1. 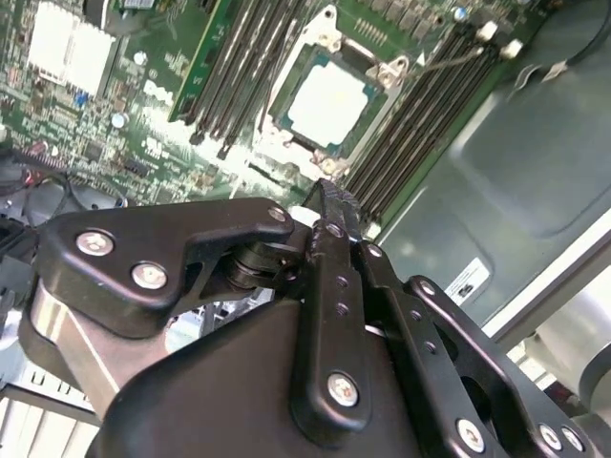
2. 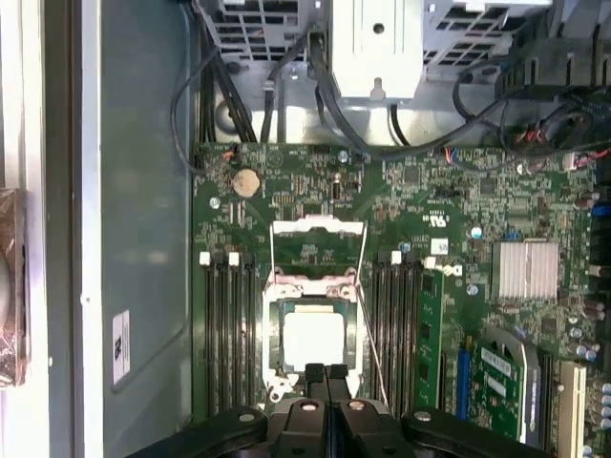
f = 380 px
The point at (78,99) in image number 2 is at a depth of 5.1 in.
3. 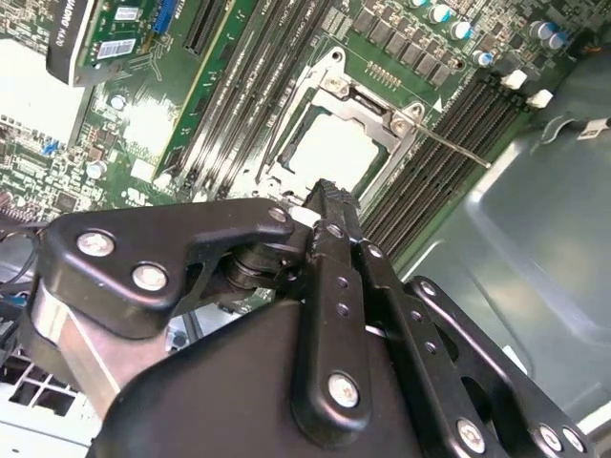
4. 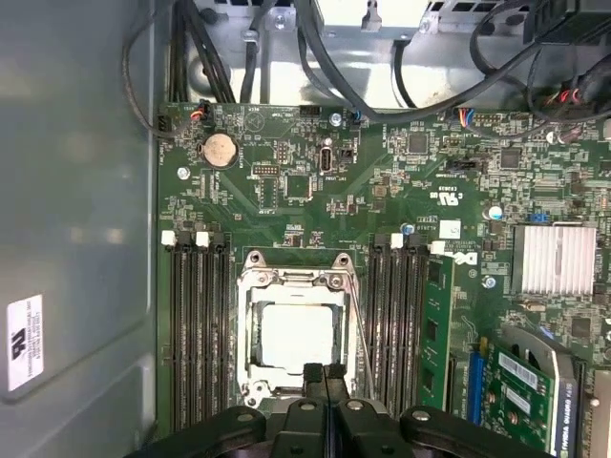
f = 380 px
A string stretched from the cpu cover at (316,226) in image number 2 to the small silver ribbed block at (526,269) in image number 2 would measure 6.2 in.
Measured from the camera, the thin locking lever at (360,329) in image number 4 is 9.4 in away.
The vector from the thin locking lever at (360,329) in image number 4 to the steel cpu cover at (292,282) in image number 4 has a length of 2.1 in.
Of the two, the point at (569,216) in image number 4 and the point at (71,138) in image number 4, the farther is the point at (569,216) in image number 4.
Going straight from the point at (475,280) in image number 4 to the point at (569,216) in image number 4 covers 2.8 in.
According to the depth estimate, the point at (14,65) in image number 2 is 11.9 in from the camera.
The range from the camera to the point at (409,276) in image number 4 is 9.3 in.
